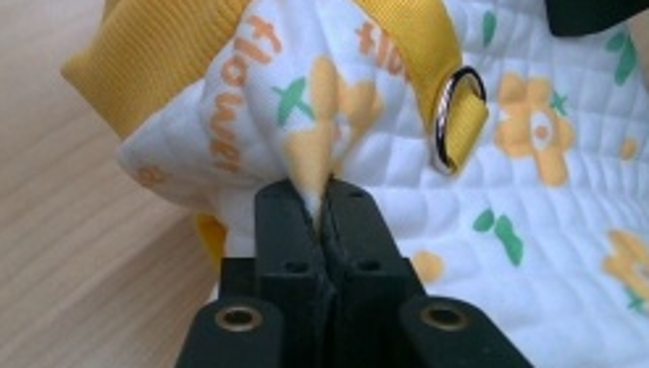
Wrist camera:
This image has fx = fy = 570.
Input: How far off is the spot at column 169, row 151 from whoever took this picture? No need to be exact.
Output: 12 cm
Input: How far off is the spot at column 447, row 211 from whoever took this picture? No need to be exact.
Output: 12 cm
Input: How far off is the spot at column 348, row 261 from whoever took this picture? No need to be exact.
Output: 8 cm
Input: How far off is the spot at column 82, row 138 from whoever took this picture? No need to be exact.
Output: 21 cm
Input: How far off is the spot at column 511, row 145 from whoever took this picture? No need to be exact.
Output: 16 cm
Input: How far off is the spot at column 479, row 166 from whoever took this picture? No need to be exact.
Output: 15 cm
